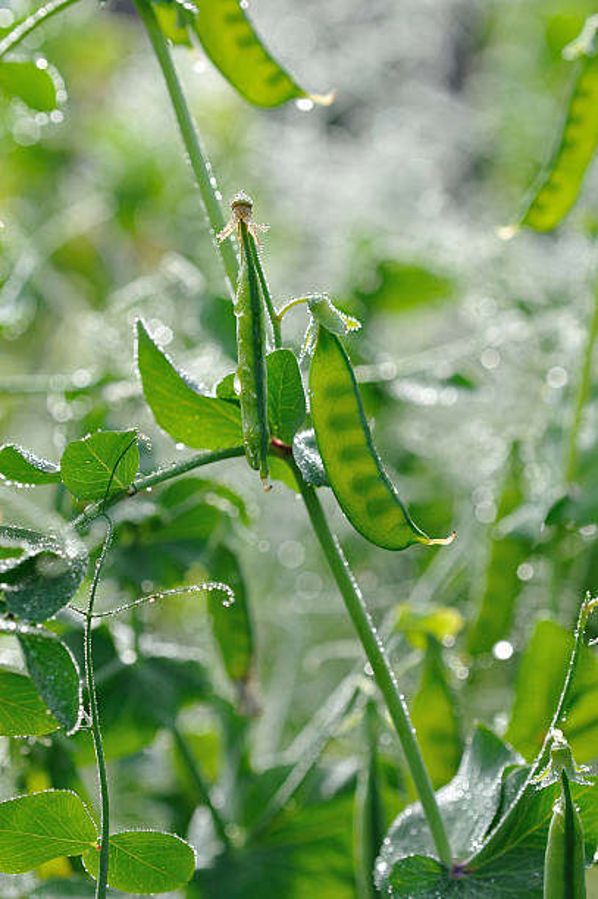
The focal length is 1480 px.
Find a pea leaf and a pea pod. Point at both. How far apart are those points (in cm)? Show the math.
Pea leaf: at (456, 804), depth ≈ 39.3 cm
Pea pod: at (253, 362), depth ≈ 32.3 cm
Gap in the image plane ≈ 12.5 cm
Depth gap = 39.3 - 32.3 = 7.0 cm
Total distance = sqrt(gap in the image plane^2 + depth gap^2) = sqrt(12.5^2 + 7.0^2) = 14.3 cm
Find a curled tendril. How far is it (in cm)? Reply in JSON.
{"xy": [162, 595], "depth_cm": 33.6}
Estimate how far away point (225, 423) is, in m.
0.36
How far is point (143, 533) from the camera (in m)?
0.48
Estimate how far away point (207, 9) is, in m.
0.41
